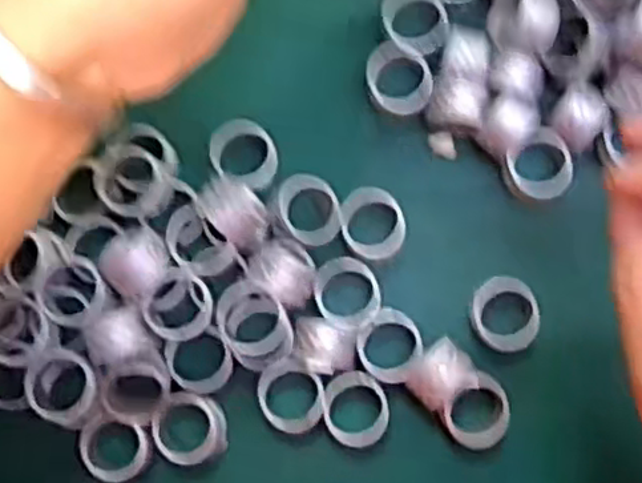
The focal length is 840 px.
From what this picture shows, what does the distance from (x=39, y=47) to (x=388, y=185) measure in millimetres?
208

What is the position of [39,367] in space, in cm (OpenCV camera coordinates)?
(-11.6, 5.2, 35.1)

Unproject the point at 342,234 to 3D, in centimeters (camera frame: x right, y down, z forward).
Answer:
(0.9, -0.3, 36.5)

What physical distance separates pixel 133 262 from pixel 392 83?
0.446ft

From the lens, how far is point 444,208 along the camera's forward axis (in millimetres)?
386

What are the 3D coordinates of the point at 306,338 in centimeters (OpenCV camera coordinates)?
(-0.6, 4.1, 35.5)

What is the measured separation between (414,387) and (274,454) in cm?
6.9

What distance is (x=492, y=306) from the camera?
359 mm

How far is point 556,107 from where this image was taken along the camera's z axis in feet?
1.184

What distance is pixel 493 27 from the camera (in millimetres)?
367

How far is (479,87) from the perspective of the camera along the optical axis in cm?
35.9

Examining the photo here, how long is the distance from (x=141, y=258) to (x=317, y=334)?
0.258 feet

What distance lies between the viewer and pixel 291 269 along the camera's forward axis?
34.9 cm

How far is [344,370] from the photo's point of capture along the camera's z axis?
35.6cm

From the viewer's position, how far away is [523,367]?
368mm

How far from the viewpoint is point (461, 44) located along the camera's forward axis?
1.185ft

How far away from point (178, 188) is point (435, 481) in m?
0.168

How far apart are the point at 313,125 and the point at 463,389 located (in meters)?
0.138
